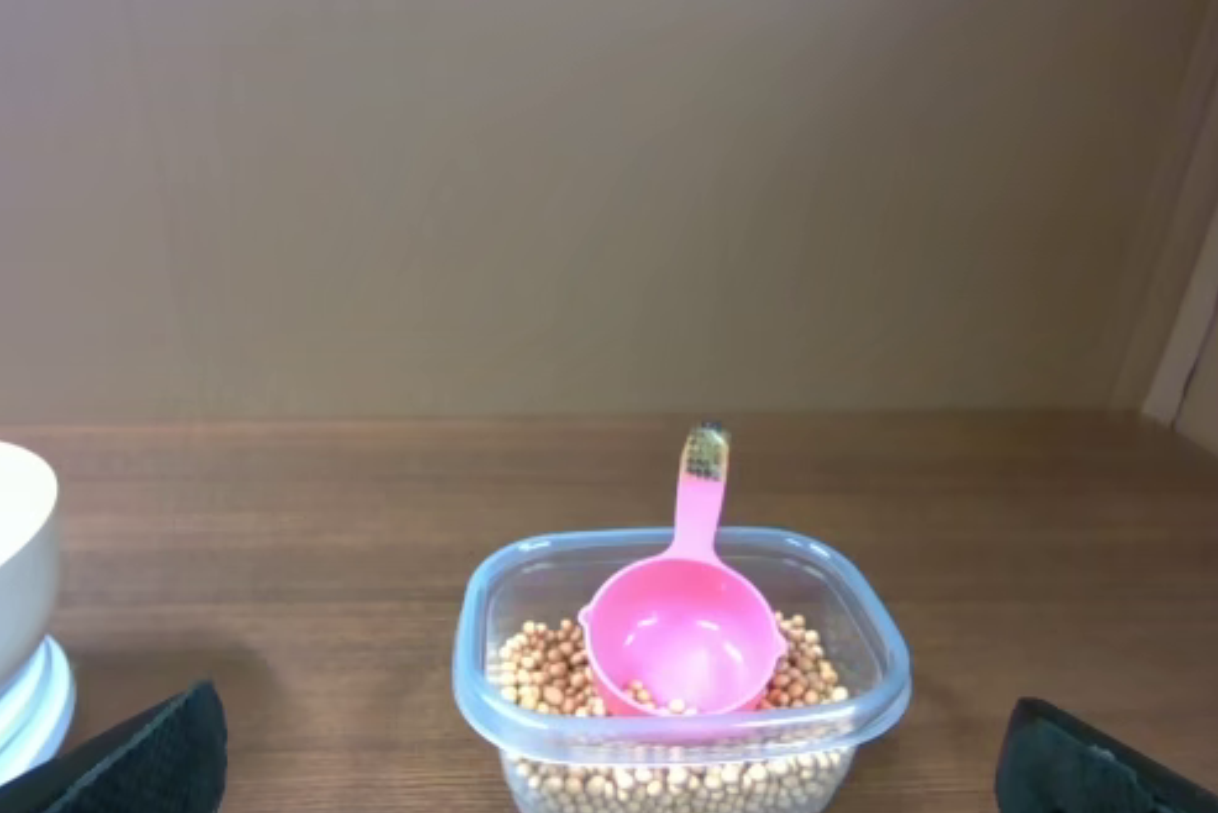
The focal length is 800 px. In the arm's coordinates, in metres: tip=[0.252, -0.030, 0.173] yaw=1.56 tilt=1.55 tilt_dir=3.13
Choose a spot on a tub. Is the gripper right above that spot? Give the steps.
Tub: pixel (683, 769)
Going straight down, the gripper lands: below the image
Gap right in the image ≈ 0.027 m
Gap up in the image ≈ 0.123 m
Image right, in the arm's axes = (cos(yaw), sin(yaw)) = (cos(1.56), sin(1.56)) = (0.011, 1.000)
Image up, in the arm's axes = (-sin(yaw), cos(yaw)) = (-1.000, 0.011)
Move = gap right × image right + gap up × image up = 0.027 × (0.011, 1.000) + 0.123 × (-1.000, 0.011) = (-0.123, 0.028) m
New position = tip + move = (0.252, -0.030) + (-0.123, 0.028) = (0.129, -0.002) m
Distance to move = √((-0.123)² + 0.028²) = 0.126 m
Lined up (within 0.02 m)? 0.126 ≥ 0.02, so no
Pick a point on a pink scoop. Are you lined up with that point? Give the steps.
Pink scoop: pixel (680, 643)
Going straight down, the gripper lands: below the image
Gap right in the image ≈ 0.031 m
Gap up in the image ≈ 0.195 m
Image right, in the arm's axes = (cos(yaw), sin(yaw)) = (cos(1.56), sin(1.56)) = (0.011, 1.000)
Image up, in the arm's axes = (-sin(yaw), cos(yaw)) = (-1.000, 0.011)
Move = gap right × image right + gap up × image up = 0.031 × (0.011, 1.000) + 0.195 × (-1.000, 0.011) = (-0.195, 0.033) m
New position = tip + move = (0.252, -0.030) + (-0.195, 0.033) = (0.057, 0.003) m
Distance to move = √((-0.195)² + 0.033²) = 0.198 m
Lined up (within 0.02 m)? 0.198 ≥ 0.02, so no
